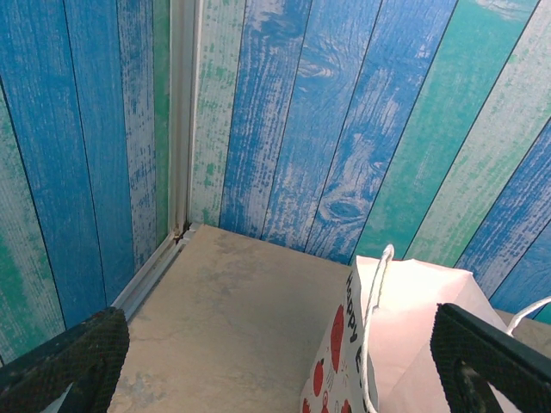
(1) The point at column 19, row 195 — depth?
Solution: 31.5 centimeters
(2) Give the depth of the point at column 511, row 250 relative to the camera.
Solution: 60.7 centimeters
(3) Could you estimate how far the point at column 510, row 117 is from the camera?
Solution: 49.9 centimeters
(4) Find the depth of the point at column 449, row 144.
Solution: 53.9 centimeters
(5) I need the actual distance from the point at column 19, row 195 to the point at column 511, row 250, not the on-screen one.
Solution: 73.9 centimeters
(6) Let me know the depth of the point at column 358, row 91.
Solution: 52.8 centimeters
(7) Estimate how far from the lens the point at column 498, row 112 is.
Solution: 50.0 centimeters
